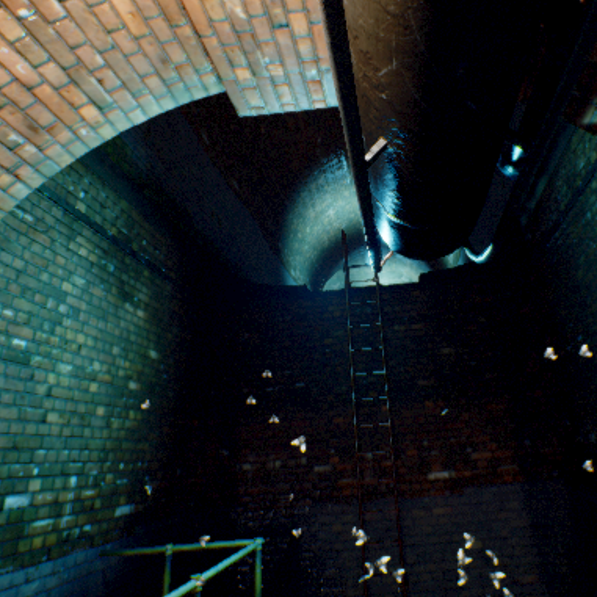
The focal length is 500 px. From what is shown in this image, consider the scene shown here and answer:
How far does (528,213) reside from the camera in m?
6.07

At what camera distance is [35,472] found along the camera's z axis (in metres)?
4.13

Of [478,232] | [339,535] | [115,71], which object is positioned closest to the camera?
[115,71]

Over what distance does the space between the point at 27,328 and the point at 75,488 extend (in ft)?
4.63

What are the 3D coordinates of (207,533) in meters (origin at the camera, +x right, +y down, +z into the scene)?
(-1.00, 2.73, 6.60)

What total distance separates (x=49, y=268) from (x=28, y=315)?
0.43 m

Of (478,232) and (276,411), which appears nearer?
(276,411)

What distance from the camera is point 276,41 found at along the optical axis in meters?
2.41

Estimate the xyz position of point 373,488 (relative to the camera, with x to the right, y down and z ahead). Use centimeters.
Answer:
(99, 230, 648)

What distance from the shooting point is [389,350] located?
6.88 metres

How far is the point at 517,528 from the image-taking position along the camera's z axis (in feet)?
19.7

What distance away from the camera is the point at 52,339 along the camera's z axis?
4.34 meters

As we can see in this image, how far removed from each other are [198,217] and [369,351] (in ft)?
10.3

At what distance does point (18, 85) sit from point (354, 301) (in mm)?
5278

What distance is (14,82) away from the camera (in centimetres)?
243

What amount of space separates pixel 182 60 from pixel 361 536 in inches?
94.1

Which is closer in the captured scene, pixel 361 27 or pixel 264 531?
pixel 361 27

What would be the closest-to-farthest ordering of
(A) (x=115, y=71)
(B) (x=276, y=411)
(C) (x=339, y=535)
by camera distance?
(A) (x=115, y=71), (C) (x=339, y=535), (B) (x=276, y=411)

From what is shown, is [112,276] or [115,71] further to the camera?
[112,276]

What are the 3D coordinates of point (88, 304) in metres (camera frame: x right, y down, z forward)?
(-1.82, 0.02, 4.82)

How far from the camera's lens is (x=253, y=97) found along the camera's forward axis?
283 centimetres

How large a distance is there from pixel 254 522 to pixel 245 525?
12cm

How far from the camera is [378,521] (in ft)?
20.9
